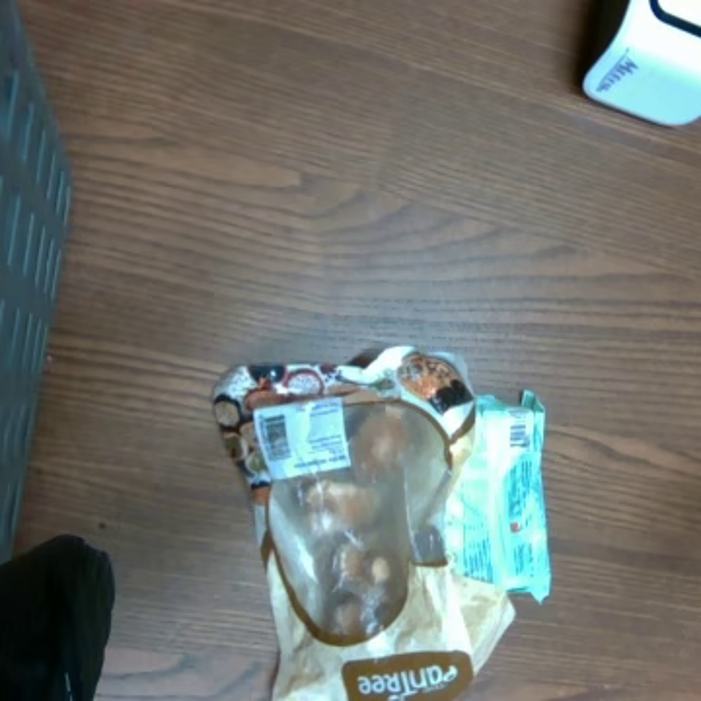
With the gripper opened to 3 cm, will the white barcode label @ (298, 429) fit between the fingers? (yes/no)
no
